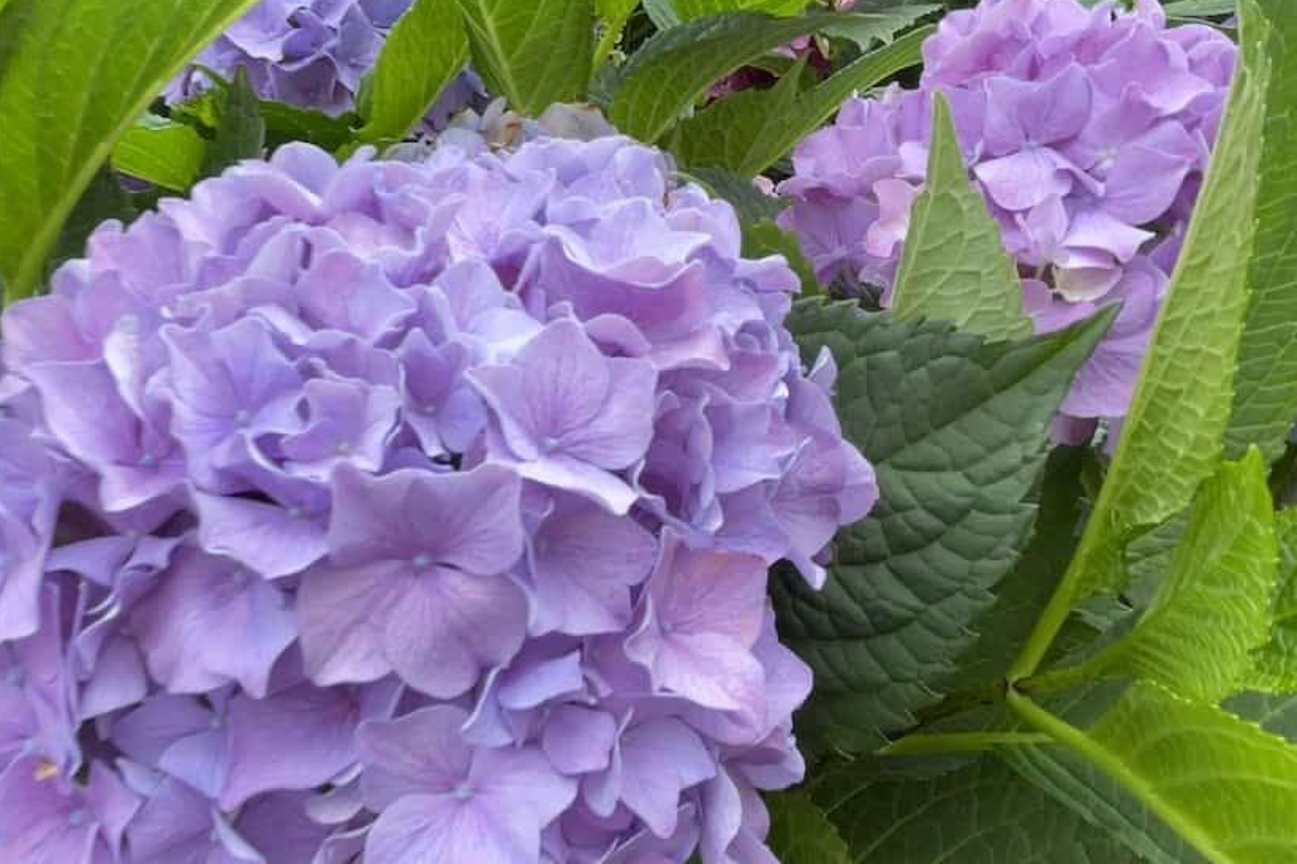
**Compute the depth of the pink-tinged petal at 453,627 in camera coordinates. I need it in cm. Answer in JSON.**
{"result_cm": 29.4}

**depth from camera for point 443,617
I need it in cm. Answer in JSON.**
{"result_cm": 29.3}

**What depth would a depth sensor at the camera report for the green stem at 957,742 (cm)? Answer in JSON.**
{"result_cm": 40.4}

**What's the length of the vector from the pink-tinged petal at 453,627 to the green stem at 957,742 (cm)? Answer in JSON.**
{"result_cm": 15.7}

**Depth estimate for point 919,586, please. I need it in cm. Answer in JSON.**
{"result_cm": 36.2}

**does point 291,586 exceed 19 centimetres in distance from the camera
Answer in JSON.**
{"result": true}

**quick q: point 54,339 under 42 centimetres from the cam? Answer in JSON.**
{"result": true}

